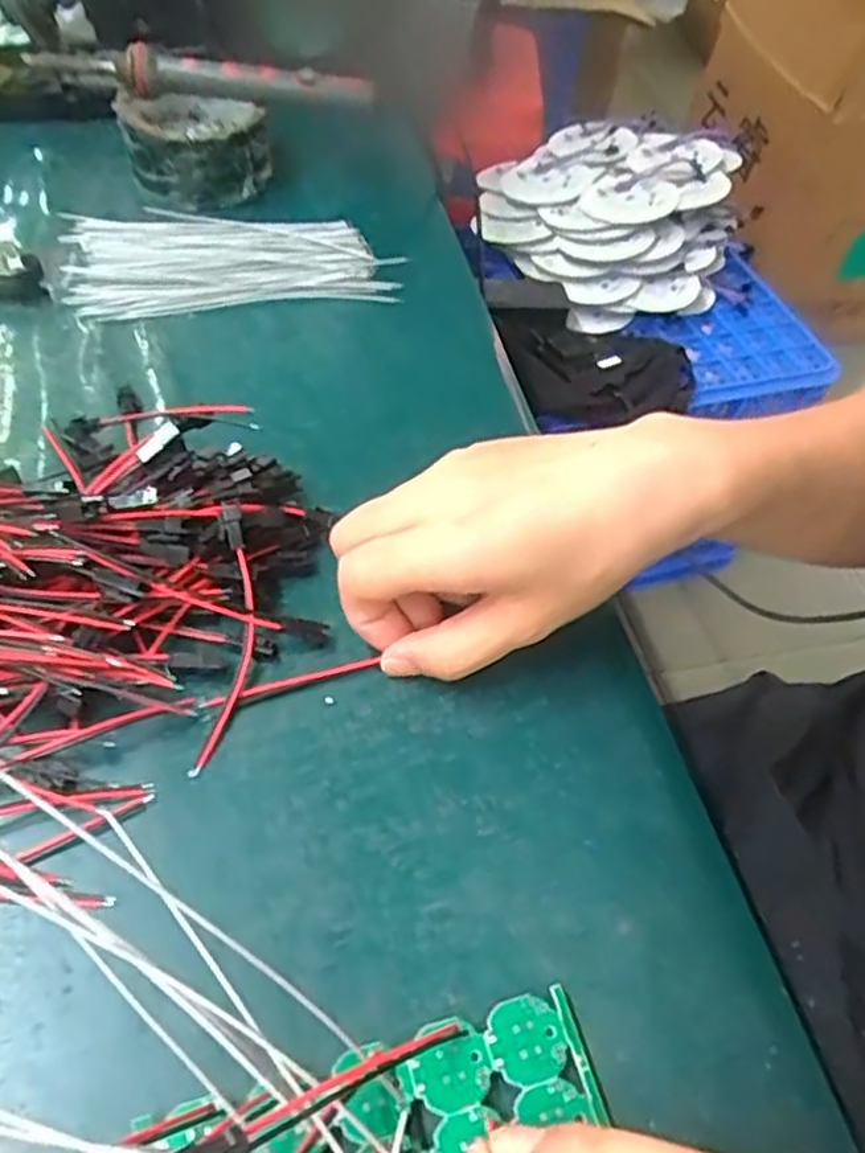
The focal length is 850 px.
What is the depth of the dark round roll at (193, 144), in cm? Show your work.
Edges: (126, 149), (272, 150)
Physical size ≈ 8.5 cm
Size in the image = √((272 − 126)² + (150 − 149)²) = 146 px
Distance from the camera = focal length × physical size ÷ size in the image = 850 × 8.5 ÷ 146 = 49.5 cm
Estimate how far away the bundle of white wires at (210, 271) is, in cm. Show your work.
Edges: (60, 274), (406, 258)
Physical size ≈ 19.0 cm
Size in the image = √((406 − 60)² + (274 − 258)²) = 346 px
Distance from the camera = focal length × physical size ÷ size in the image = 850 × 19.0 ÷ 346 = 46.7 cm
